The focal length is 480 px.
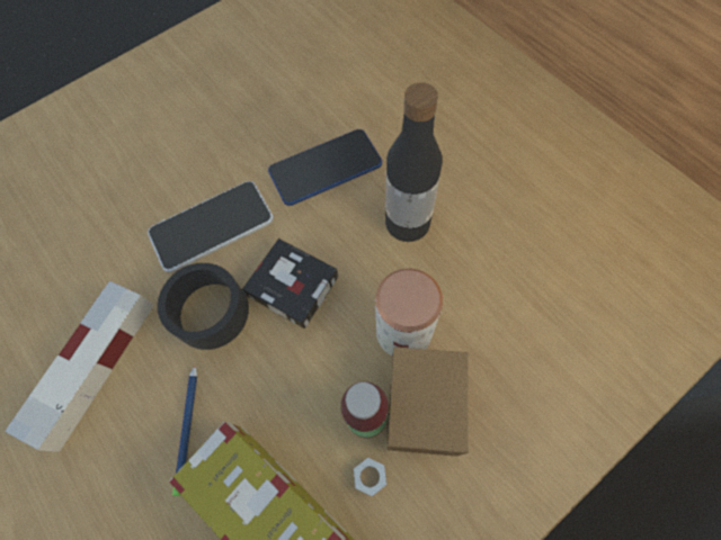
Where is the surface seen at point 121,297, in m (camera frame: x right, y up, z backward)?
(-0.284, -0.033, -0.571)

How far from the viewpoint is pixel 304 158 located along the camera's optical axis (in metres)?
0.678

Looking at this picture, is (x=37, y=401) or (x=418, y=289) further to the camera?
(x=37, y=401)

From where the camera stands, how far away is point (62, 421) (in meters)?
0.526

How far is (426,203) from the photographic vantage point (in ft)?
1.794

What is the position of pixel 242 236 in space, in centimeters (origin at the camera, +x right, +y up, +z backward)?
(-15.6, 4.4, -63.7)

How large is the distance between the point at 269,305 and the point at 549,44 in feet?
1.800

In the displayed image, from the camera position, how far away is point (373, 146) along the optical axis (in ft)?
2.235

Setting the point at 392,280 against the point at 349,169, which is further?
the point at 349,169

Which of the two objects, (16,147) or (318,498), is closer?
(318,498)

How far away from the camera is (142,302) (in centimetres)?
58.1

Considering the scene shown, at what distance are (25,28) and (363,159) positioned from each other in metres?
1.999

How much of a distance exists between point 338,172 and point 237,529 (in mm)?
443

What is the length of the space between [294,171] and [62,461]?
1.462ft

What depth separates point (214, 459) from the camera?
46.5 cm

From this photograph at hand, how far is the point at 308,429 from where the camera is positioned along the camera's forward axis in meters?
0.540

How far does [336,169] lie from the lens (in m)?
0.668
